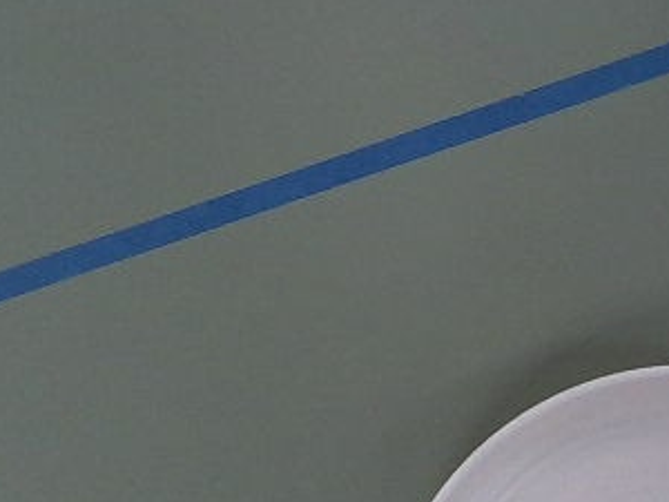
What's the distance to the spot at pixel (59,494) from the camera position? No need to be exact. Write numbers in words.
thirty-six centimetres
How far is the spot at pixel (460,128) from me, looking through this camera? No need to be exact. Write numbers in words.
thirty-six centimetres
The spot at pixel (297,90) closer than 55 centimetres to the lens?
yes
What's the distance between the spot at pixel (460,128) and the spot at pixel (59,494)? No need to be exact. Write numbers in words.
nineteen centimetres
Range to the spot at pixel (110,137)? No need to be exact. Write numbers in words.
thirty-seven centimetres
